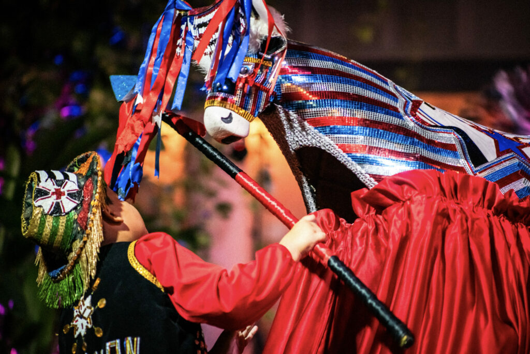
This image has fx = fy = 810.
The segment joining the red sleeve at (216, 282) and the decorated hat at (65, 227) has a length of 0.35 m.
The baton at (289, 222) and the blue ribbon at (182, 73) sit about 0.40 m from each other.
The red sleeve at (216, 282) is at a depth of 1.62 m.
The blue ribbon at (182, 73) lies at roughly 1.75 m from the camera.
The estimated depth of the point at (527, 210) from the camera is 1.70 m.
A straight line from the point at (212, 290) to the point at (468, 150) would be 0.63 m long.
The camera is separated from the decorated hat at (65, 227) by 1.71 m.
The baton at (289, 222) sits 1.68 m from the camera.
